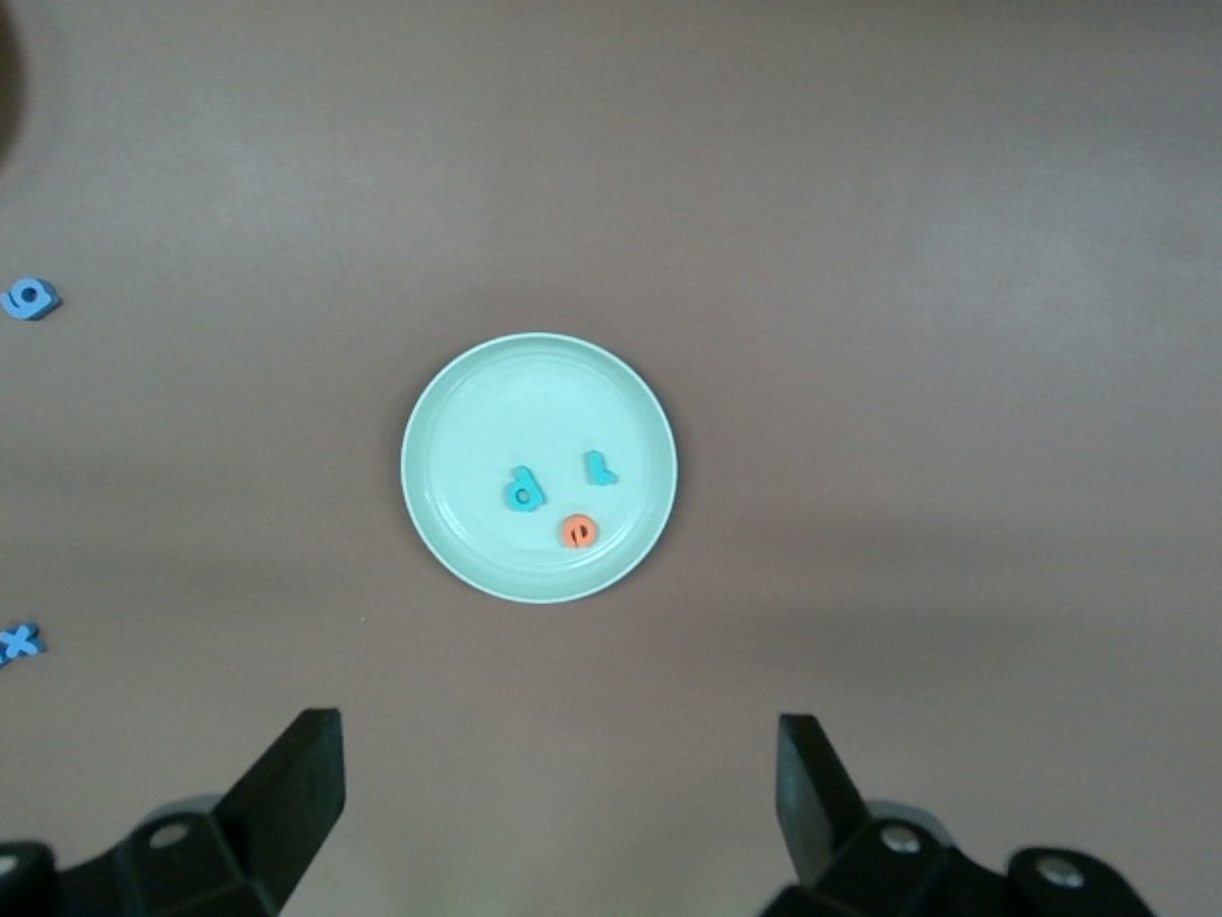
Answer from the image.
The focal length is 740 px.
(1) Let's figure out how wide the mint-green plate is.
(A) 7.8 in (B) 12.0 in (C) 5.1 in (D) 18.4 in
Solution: (A) 7.8 in
